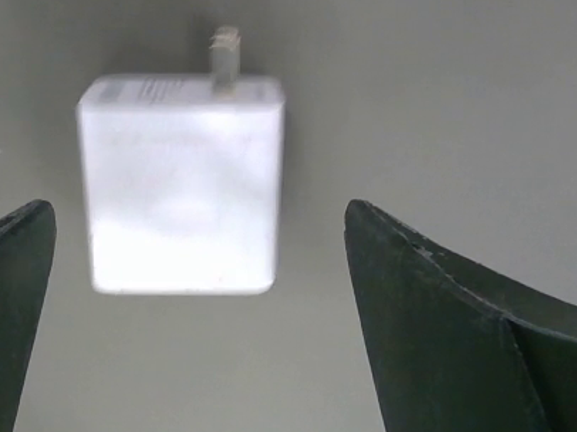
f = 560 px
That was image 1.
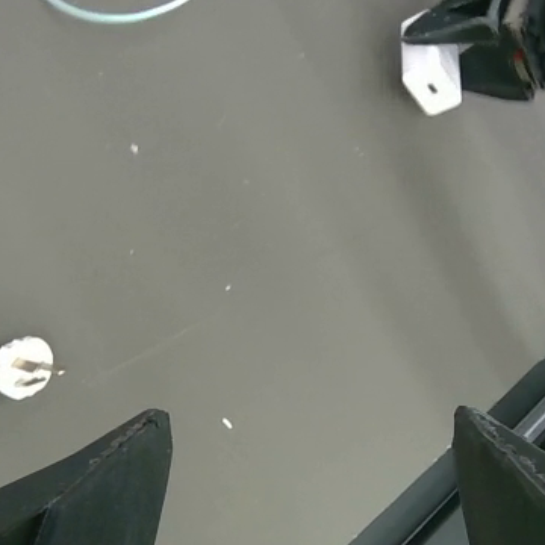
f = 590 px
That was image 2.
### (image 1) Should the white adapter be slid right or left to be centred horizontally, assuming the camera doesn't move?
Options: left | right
right

